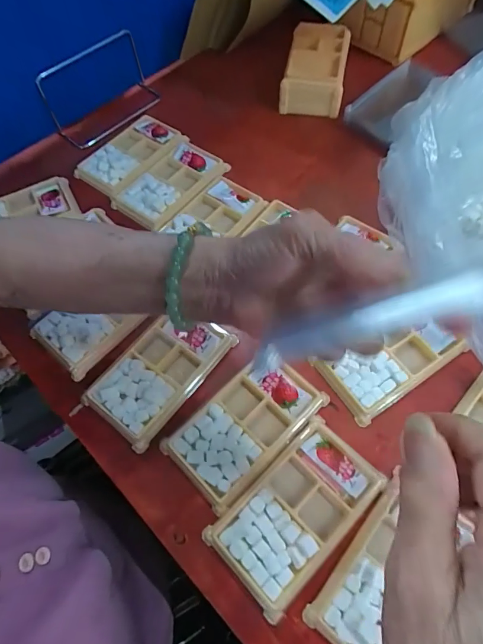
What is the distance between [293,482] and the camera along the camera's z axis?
1.108 feet

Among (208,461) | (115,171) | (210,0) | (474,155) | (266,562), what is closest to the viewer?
(266,562)

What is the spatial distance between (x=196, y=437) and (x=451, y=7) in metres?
0.720

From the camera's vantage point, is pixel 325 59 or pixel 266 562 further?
pixel 325 59

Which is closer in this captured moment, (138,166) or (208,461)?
(208,461)

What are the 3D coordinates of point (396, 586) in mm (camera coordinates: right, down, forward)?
(55, 94, 133)

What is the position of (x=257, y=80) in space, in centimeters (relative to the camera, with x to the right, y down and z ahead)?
(2.5, -36.1, 58.4)

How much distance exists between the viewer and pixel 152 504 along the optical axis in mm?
320

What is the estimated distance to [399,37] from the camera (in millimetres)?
575

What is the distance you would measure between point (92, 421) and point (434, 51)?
760mm

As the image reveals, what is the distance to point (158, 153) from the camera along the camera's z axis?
0.505 metres

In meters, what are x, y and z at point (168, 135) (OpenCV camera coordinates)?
(-0.096, -0.248, 0.519)

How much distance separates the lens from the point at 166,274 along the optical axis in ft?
0.796

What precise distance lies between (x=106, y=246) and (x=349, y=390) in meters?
0.237

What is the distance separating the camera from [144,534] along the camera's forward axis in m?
0.453

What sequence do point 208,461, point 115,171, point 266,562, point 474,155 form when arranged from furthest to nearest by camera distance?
1. point 115,171
2. point 474,155
3. point 208,461
4. point 266,562

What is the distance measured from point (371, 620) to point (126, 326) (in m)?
0.318

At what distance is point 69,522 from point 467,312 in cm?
40.0

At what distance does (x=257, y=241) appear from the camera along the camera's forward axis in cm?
20.8

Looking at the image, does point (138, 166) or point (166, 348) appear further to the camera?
point (138, 166)

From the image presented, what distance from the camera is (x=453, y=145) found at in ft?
1.190

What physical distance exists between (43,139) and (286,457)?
1.713ft

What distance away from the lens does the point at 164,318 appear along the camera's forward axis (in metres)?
0.388
